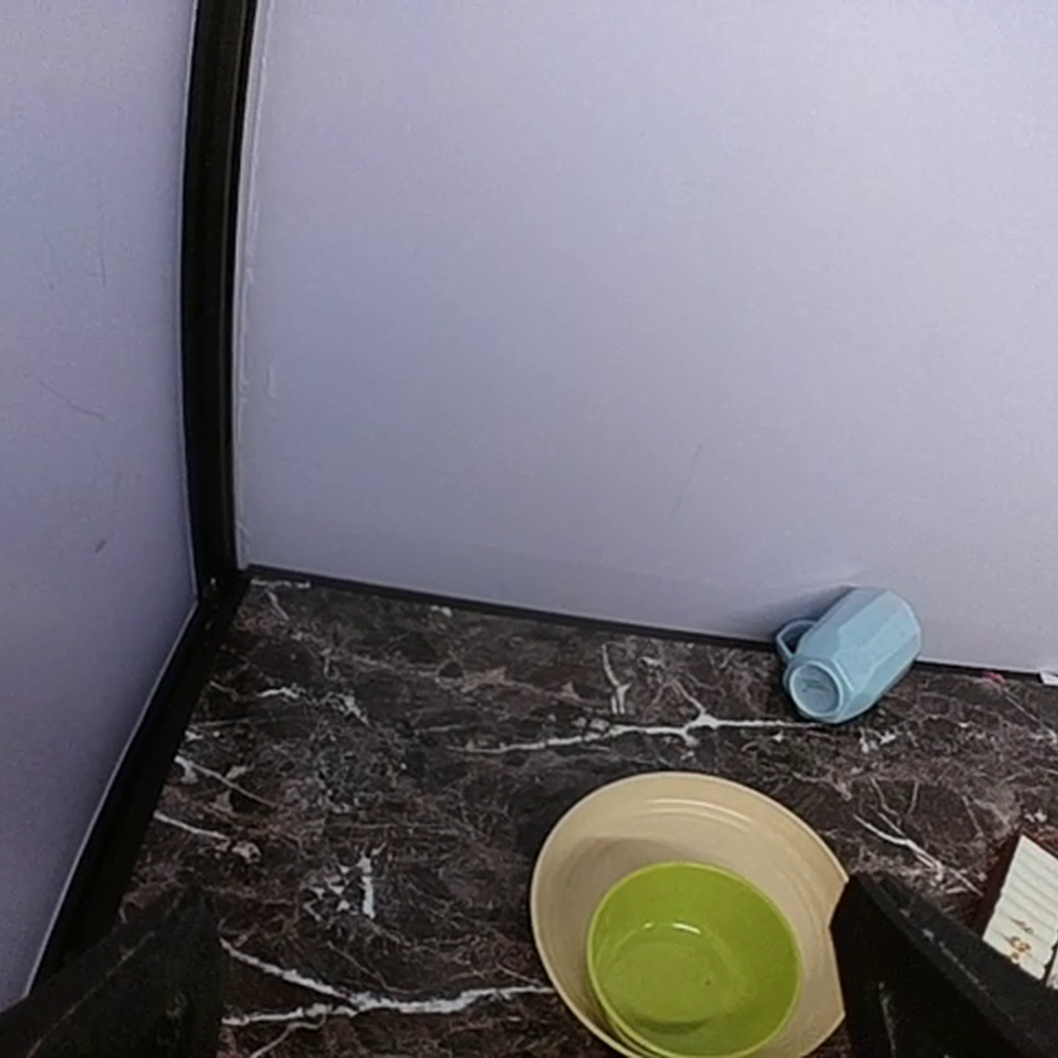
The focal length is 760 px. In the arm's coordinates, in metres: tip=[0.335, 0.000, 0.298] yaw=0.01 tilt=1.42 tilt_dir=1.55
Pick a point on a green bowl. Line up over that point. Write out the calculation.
Green bowl: at (693, 953)
Going straight down, the gripper lands: below the image
Error right in the image ≈ 0.142 m
Error up in the image ≈ 0.127 m
Image right, in the arm's axes = (cos(yaw), sin(yaw)) = (cos(0.01), sin(0.01)) = (1.000, 0.010)
Image up, in the arm's axes = (-sin(yaw), cos(yaw)) = (-0.010, 1.000)
Move = error right × image right + error up × image up = 0.142 × (1.000, 0.010) + 0.127 × (-0.010, 1.000) = (0.141, 0.128) m
Goal = tip + move = (0.335, 0.000) + (0.141, 0.128) = (0.476, 0.128) m
Distance to move = √(0.141² + 0.128²) = 0.190 m
Lined up before the move (within 0.02 m)? 0.190 ≥ 0.02, so no
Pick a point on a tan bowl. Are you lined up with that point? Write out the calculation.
Tan bowl: at (657, 816)
Going straight down, the gripper lands: below the image
Error right in the image ≈ 0.136 m
Error up in the image ≈ 0.225 m
Image right, in the arm's axes = (cos(yaw), sin(yaw)) = (cos(0.01), sin(0.01)) = (1.000, 0.010)
Image up, in the arm's axes = (-sin(yaw), cos(yaw)) = (-0.010, 1.000)
Move = error right × image right + error up × image up = 0.136 × (1.000, 0.010) + 0.225 × (-0.010, 1.000) = (0.134, 0.226) m
Goal = tip + move = (0.335, 0.000) + (0.134, 0.226) = (0.469, 0.226) m
Distance to move = √(0.134² + 0.226²) = 0.263 m
Lined up (within 0.02 m)? 0.263 ≥ 0.02, so no
